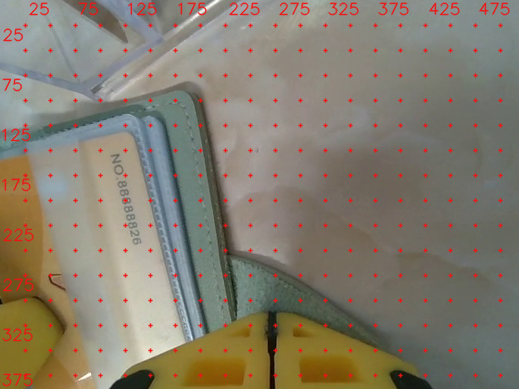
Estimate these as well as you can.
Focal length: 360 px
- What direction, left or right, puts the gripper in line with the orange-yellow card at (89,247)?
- Left, judging by the image.
